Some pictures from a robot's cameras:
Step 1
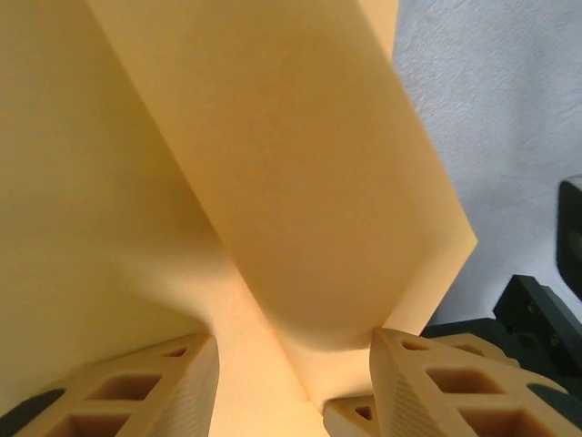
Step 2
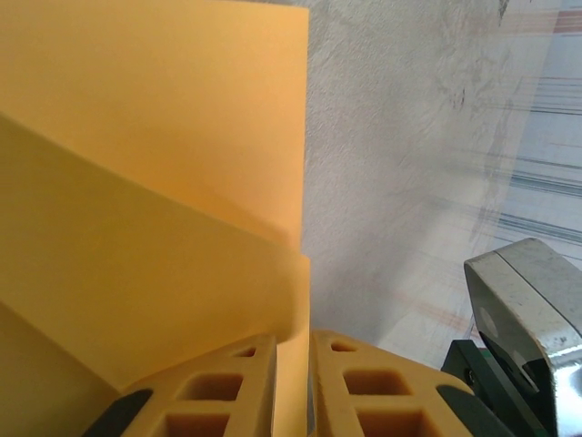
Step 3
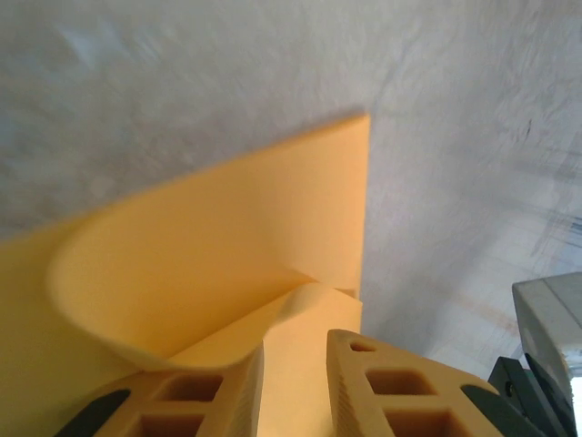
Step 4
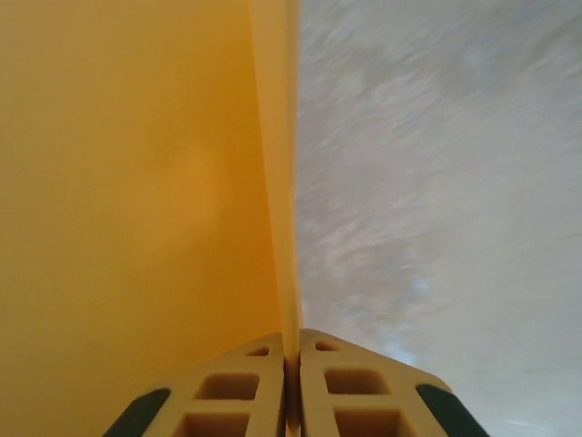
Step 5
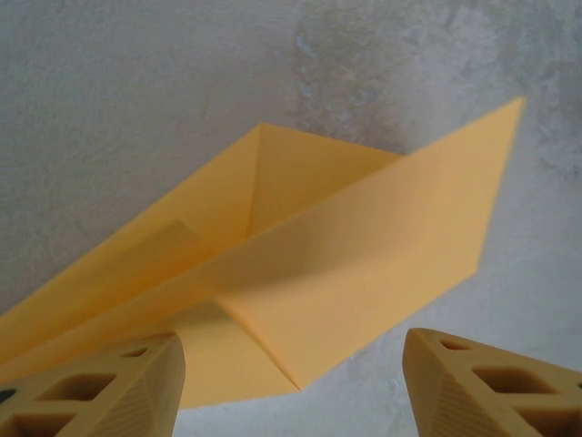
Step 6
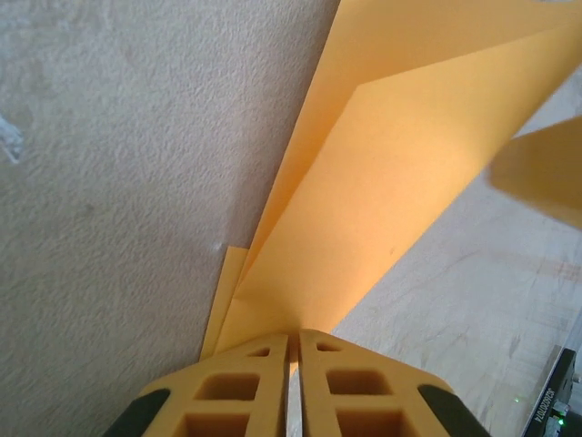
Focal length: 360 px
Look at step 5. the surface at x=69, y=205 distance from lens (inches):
4
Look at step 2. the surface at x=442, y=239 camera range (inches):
10
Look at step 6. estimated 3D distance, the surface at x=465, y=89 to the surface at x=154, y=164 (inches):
3
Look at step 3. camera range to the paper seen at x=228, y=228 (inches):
3
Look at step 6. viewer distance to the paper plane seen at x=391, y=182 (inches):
4
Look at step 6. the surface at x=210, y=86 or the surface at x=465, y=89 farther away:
surface at x=465, y=89
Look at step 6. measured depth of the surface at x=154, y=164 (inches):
3
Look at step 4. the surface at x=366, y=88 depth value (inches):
9
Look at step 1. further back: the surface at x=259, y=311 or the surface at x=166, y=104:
surface at x=259, y=311
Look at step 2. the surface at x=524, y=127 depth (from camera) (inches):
19
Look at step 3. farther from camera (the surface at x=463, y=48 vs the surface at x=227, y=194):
surface at x=463, y=48
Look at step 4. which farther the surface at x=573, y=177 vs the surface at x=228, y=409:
surface at x=573, y=177
